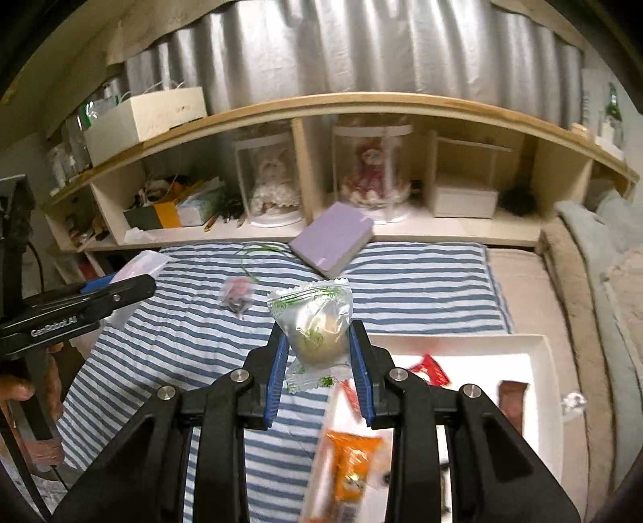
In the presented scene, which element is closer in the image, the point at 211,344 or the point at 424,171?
the point at 211,344

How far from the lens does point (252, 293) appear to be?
396 mm

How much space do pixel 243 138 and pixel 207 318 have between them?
0.352 meters

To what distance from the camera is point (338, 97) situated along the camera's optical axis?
316 mm

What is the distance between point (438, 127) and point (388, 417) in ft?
1.907

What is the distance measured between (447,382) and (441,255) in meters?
0.228

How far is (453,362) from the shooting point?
275mm

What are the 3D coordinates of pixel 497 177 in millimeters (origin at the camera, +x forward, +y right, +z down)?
(526, 509, -245)

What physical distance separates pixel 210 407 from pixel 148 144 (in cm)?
55.8

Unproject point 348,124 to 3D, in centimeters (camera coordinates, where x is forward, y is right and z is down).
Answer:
(40.7, 6.0, -26.2)

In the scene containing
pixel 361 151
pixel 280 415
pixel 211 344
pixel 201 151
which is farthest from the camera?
pixel 201 151

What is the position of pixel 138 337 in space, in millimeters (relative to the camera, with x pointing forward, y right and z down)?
(345, -319, 130)

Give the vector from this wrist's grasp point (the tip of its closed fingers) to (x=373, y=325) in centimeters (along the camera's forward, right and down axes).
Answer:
(20.5, 8.0, 4.9)

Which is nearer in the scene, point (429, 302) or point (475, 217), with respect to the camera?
point (429, 302)

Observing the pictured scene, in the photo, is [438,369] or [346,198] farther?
[346,198]

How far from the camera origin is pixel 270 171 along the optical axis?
49.2 cm

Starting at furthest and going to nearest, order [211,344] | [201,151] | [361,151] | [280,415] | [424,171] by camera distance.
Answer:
1. [201,151]
2. [424,171]
3. [361,151]
4. [211,344]
5. [280,415]

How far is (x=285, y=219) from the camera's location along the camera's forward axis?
1.772 feet

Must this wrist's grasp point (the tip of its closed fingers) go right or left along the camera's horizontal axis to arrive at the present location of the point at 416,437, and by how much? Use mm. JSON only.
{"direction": "right", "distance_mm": 25}

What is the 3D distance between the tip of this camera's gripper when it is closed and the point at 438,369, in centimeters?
22.1

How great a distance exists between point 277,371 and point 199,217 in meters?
0.603

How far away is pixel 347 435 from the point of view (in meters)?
0.213

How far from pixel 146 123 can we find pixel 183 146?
10.98 inches

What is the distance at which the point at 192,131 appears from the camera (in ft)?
1.237

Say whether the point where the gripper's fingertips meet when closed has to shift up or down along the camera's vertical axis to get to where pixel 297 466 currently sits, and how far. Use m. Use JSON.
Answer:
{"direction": "down", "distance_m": 0.190}

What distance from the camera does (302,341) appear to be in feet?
0.359

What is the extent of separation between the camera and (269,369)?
83mm
